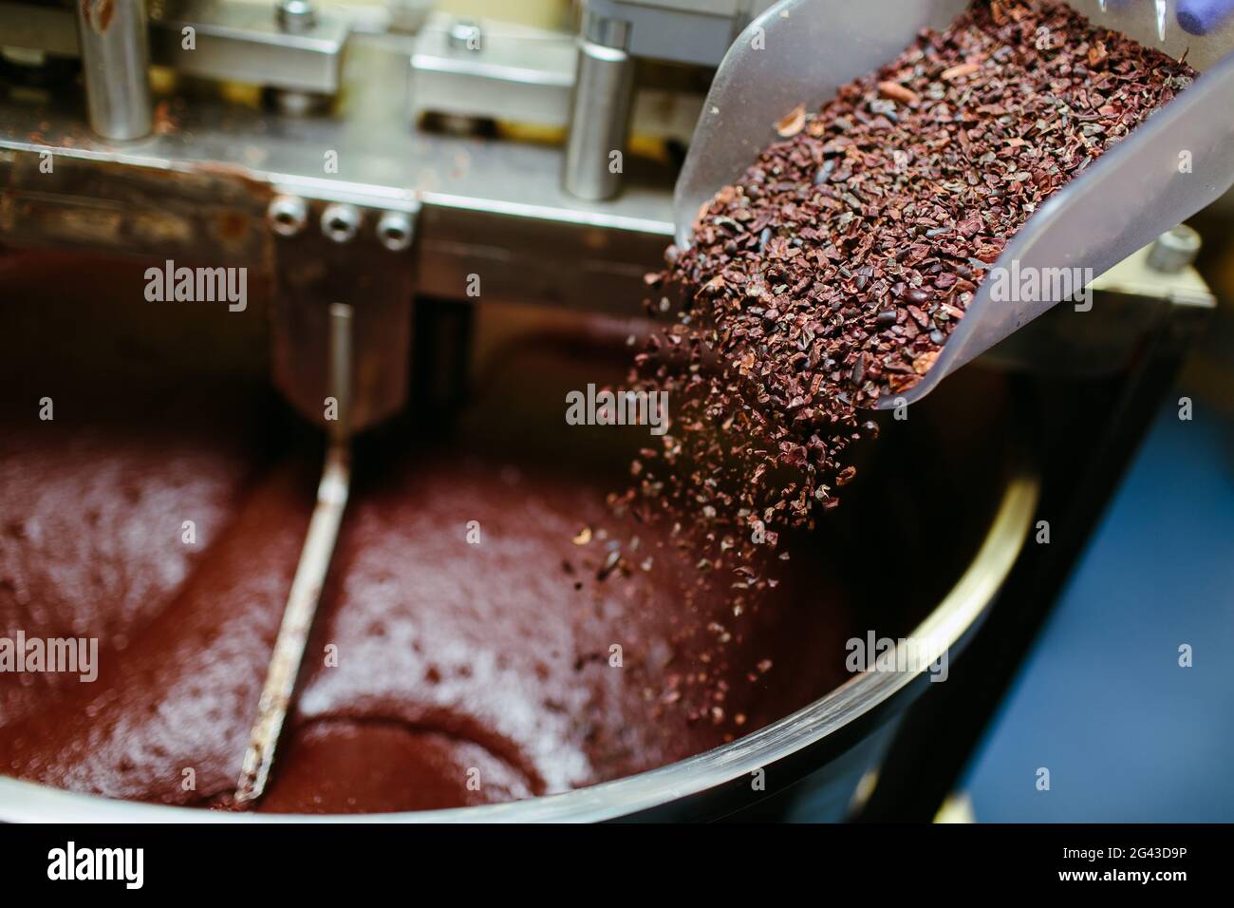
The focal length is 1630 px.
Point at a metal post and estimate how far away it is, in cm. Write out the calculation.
Pixel: (599, 110)
Edges: (590, 199), (608, 19)
Size in pixels = √((608 - 590)² + (199 - 19)²) = 181 px
Real size ≈ 6.0 cm
Depth = focal length · real size / size in pixels = 1630 · 6.0 / 181 = 54.0 cm
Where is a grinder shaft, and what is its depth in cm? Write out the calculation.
Pixel: (307, 570)
Edges: (254, 800), (350, 311)
Size in pixels = √((350 - 254)² + (800 - 311)²) = 498 px
Real size ≈ 17.2 cm
Depth = focal length · real size / size in pixels = 1630 · 17.2 / 498 = 56.3 cm
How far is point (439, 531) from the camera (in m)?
0.608
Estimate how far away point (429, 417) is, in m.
0.656
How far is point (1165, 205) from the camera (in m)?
0.437
